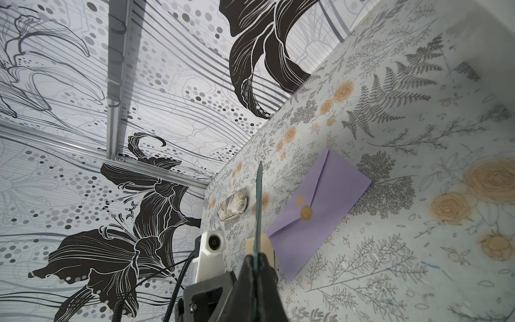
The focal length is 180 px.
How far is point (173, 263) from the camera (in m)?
0.745
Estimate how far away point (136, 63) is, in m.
0.474
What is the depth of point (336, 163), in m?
0.315
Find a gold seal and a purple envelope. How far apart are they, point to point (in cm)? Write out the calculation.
Gold seal: at (306, 211), depth ≈ 33.7 cm
Purple envelope: at (333, 186), depth ≈ 30.5 cm
Difference across the image ≈ 6.1 cm
Depth difference = 33.7 − 30.5 = 3.2 cm
Straight-line distance = √(difference across the image² + depth difference²) = √(6.1² + 3.2²) = 6.9 cm
